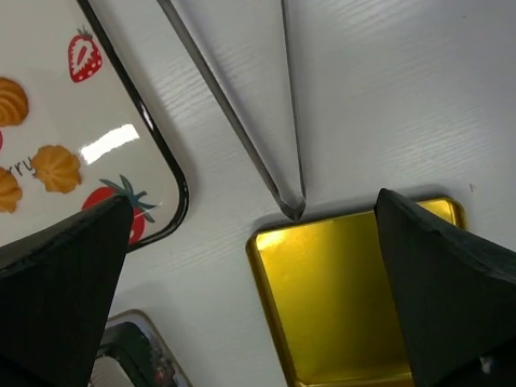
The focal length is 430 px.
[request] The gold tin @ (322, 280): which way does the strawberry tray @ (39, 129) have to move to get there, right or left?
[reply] Right
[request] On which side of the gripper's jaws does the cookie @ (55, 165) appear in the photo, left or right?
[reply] Left
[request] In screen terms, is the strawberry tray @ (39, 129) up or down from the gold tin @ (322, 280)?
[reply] Up
